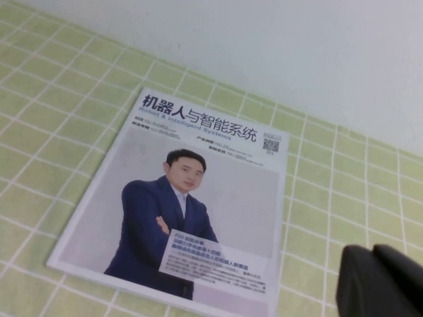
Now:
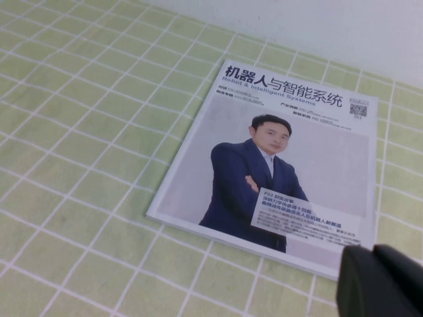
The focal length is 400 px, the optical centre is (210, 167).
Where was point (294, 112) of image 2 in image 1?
[210, 147]
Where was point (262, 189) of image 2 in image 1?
[172, 230]
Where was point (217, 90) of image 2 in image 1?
[133, 122]
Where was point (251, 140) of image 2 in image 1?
[165, 177]
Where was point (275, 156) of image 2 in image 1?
[188, 194]
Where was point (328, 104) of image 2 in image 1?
[243, 138]
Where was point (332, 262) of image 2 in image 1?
[237, 307]
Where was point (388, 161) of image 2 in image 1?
[296, 198]
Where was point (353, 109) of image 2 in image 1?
[266, 145]
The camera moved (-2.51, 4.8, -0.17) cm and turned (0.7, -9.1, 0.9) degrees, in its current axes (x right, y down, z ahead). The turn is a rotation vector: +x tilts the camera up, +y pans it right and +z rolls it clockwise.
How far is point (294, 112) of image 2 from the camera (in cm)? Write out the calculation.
Same point in image 1: (210, 147)
Lens distortion: small
Corrected for the turn = (210, 147) rotated by (-0.7, 9.1, -0.9) degrees = (274, 151)
Shift in y = 151 − 112 = 39 px
Pixels from centre = 151 − 167 = -16 px
Depth = (focal length × move down − pixels from centre × move ahead) ÷ shift = (400 × 4.8 − (-16) × (-0.17)) ÷ 39 = (1920 − 2.72) ÷ 39 = 1917.28 ÷ 39 = 49.2 cm
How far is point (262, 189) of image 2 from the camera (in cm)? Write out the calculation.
Same point in image 1: (172, 230)
Lens distortion: small
Corrected for the turn = (172, 230) rotated by (-0.7, 9.1, -0.9) degrees = (237, 235)
Shift in y = 235 − 189 = 46 px
Pixels from centre = 235 − 167 = 68 px
Depth = (focal length × move down − pixels from centre × move ahead) ÷ shift = (400 × 4.8 − 68 × (-0.17)) ÷ 46 = (1920 − (-11.56)) ÷ 46 = 1931.56 ÷ 46 = 42.0 cm
